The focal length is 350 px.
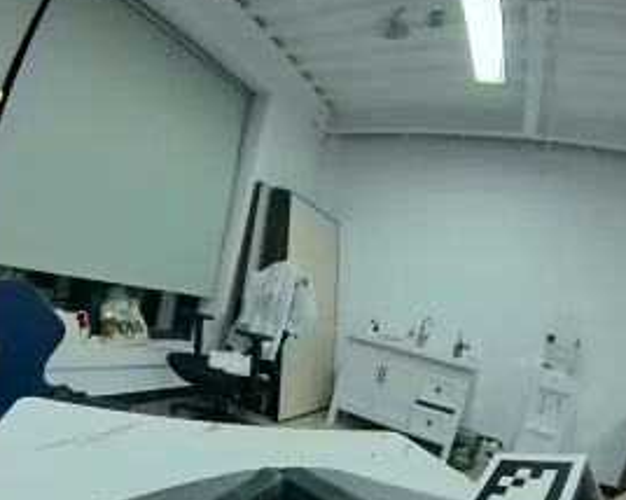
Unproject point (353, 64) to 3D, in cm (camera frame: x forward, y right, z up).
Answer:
(298.4, 37.2, 163.3)

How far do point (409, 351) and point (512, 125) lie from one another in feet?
7.296

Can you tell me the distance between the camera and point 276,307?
2.317 m

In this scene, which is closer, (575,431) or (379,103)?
(575,431)

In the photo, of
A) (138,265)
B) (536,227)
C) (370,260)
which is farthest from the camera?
(370,260)

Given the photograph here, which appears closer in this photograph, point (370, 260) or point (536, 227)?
point (536, 227)

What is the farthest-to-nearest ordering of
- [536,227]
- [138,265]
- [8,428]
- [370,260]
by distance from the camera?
[370,260] → [536,227] → [138,265] → [8,428]

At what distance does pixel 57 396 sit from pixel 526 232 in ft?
11.351

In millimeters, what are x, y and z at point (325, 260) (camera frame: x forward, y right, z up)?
(3437, 126, -100)

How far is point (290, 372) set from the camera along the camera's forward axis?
2775 mm

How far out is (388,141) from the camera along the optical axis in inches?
144.84

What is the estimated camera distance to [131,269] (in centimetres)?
225.7

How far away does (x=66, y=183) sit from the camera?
5.995 ft

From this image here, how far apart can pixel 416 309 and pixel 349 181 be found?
4.992 feet

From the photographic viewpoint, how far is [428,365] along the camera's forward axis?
8.799 ft

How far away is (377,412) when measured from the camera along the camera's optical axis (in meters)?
2.770

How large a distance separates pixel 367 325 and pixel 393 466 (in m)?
2.794

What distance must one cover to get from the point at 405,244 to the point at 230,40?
2.332 m

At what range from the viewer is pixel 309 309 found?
2326 millimetres

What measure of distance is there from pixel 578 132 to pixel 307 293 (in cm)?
276.6

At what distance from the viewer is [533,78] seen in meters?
2.229

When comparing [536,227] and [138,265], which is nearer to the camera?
[138,265]

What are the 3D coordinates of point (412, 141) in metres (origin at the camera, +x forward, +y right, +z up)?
(3.564, 1.015, 1.119)
